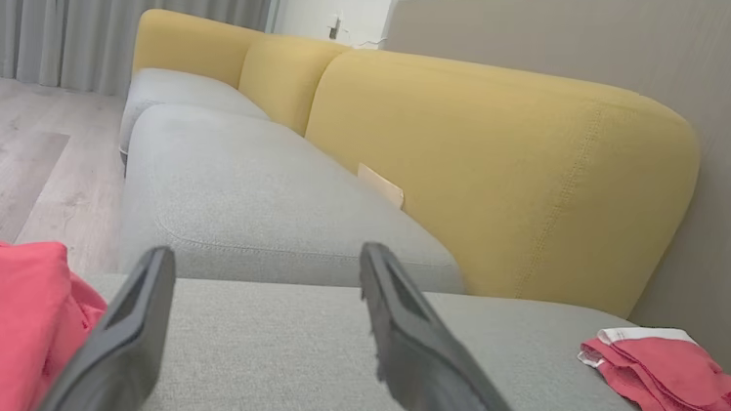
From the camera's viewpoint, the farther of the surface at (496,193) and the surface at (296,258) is the surface at (496,193).
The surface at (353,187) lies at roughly 43 inches from the camera.
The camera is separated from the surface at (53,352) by 9 inches.
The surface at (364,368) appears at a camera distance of 15 inches.
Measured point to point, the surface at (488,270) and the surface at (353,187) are 13 inches apart.
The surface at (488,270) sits 35 inches from the camera.
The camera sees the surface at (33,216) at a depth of 48 inches.
